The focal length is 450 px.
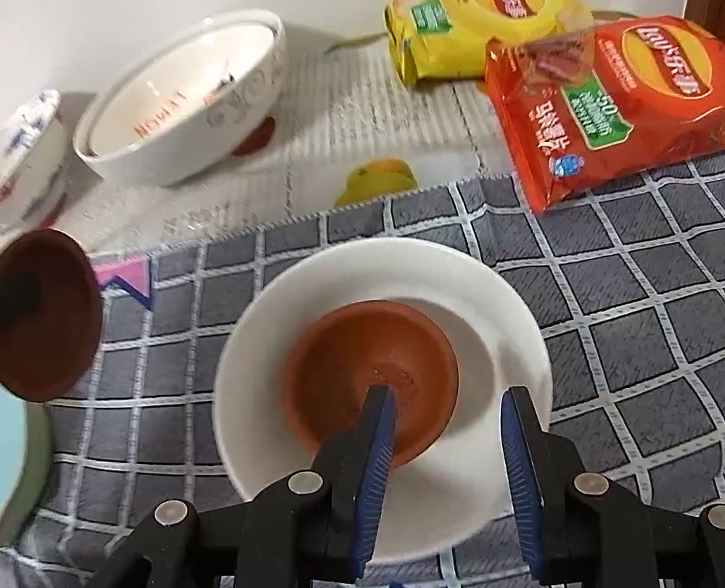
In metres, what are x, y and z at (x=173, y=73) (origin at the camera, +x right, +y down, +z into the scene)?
(-0.195, -0.209, 0.373)

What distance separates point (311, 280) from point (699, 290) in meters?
0.19

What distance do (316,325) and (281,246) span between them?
89 mm

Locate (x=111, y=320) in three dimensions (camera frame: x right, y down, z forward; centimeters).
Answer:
(-17.6, 1.9, 27.6)

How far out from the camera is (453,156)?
27.1cm

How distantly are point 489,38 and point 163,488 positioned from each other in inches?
14.13

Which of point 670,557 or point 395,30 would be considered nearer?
point 670,557

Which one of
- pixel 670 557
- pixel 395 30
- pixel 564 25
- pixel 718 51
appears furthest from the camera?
pixel 395 30

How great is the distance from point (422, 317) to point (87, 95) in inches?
18.72

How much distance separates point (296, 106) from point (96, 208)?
206mm

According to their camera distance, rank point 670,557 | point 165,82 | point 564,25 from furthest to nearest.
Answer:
1. point 165,82
2. point 564,25
3. point 670,557

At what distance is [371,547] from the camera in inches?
2.91

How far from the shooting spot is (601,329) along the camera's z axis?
0.19 metres

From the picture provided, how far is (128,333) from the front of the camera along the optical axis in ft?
0.88

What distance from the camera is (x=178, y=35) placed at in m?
0.36

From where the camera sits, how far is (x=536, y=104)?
0.713ft

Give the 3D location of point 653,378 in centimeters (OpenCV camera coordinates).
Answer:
(13.3, 4.1, 17.3)

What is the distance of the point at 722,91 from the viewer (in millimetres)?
188

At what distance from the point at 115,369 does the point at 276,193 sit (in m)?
0.16

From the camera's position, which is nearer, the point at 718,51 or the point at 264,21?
the point at 718,51

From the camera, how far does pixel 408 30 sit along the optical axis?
0.29 metres

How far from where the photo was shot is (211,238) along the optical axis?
283 mm

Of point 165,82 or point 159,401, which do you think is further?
point 165,82
